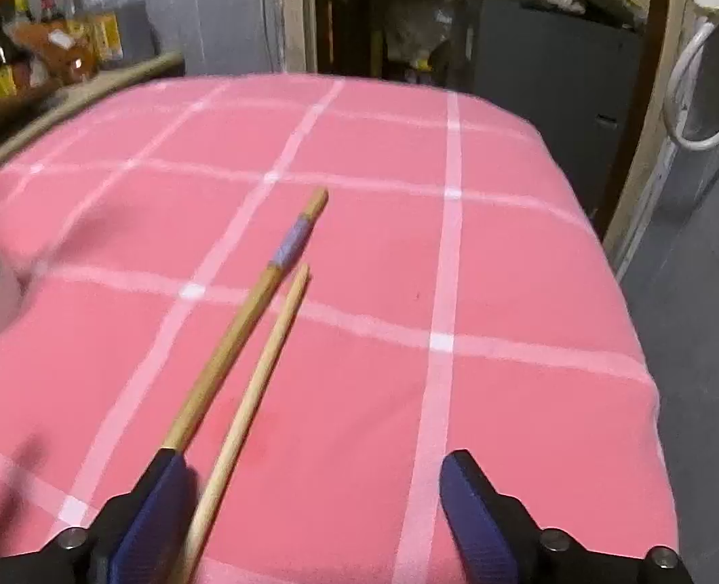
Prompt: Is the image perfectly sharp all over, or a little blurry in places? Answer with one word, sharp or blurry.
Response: Blurry

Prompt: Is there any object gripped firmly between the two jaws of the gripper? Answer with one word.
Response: No

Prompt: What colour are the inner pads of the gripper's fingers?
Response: Dark blue

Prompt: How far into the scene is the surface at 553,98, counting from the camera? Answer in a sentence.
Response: The surface at 553,98 has a depth from the camera of 94 cm.

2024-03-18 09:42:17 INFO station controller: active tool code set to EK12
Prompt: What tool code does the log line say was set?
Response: The tool code was set to EK12.

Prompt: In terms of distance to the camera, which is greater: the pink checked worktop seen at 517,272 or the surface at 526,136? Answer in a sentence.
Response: Of the pink checked worktop seen at 517,272 and the surface at 526,136, the camera is farther from the surface at 526,136.

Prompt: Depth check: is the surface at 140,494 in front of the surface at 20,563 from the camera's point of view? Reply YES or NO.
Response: NO.

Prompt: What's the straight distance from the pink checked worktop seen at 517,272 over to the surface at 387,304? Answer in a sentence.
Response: The segment joining the pink checked worktop seen at 517,272 and the surface at 387,304 has a length of 7 cm.

